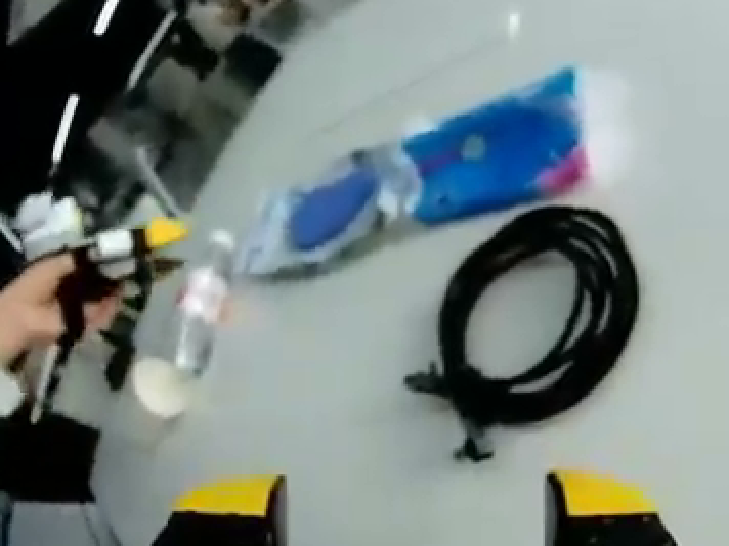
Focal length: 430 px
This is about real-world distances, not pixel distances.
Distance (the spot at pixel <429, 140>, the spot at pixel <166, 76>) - 4.427 meters
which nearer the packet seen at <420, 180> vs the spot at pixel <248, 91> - the packet seen at <420, 180>
